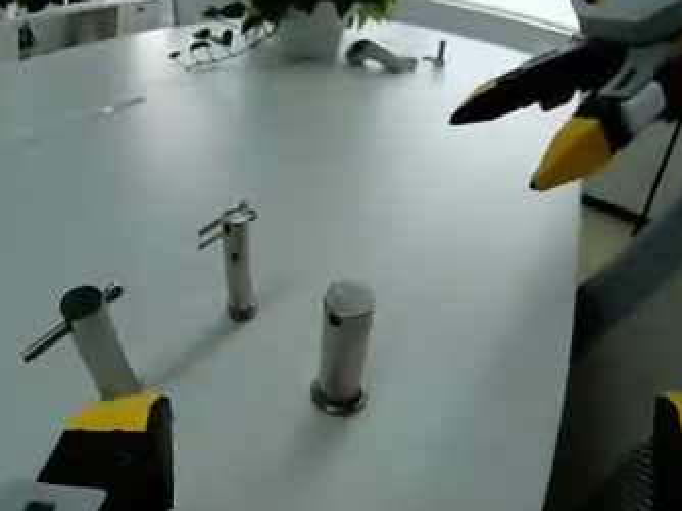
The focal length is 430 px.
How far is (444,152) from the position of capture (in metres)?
0.471

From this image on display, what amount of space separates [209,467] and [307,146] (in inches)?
13.64

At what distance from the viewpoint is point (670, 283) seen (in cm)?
21.7

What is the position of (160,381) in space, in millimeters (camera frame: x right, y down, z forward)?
(-90, 63, 195)

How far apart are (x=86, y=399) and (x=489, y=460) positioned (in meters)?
0.191

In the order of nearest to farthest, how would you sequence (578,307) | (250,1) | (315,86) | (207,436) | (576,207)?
(207,436) < (578,307) < (576,207) < (315,86) < (250,1)

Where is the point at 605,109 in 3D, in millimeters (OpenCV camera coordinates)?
(132, -72, 179)

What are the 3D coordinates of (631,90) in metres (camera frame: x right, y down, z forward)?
(0.152, -0.085, 0.178)

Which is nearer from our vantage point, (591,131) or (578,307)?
(591,131)

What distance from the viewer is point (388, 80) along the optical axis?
741mm

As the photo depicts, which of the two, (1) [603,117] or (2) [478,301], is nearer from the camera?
(1) [603,117]

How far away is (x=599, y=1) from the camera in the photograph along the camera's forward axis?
0.200m

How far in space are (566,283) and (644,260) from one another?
6.3cm

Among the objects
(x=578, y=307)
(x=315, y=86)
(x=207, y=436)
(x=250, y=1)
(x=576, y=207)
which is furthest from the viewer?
(x=250, y=1)

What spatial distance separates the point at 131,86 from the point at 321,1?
379 millimetres

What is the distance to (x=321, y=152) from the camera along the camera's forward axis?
17.16 inches

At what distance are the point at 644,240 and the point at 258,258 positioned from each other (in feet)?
0.857

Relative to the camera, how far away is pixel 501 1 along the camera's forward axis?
1.965m

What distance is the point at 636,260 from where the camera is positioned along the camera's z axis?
0.804 feet

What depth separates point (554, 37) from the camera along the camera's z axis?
1.869 m

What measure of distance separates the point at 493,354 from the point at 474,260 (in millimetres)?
91

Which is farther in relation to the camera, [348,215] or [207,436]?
[348,215]

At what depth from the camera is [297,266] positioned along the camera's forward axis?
0.918ft
